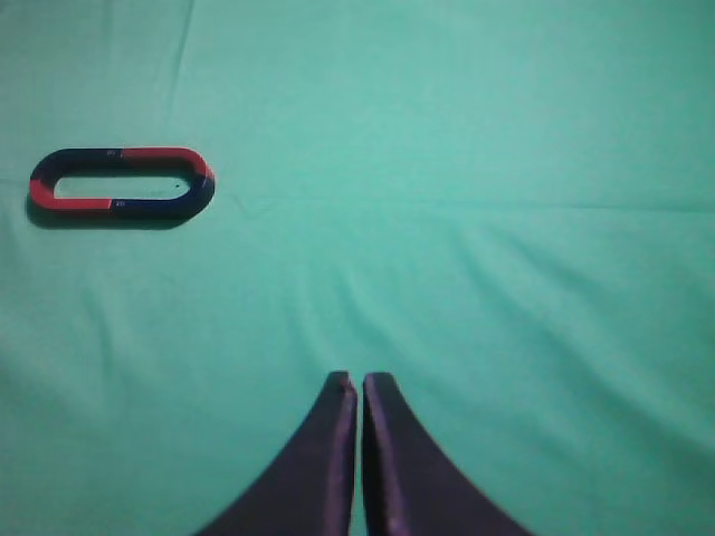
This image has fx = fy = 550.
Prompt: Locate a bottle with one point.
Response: not in the image

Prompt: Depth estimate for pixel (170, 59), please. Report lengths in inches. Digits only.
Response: 22

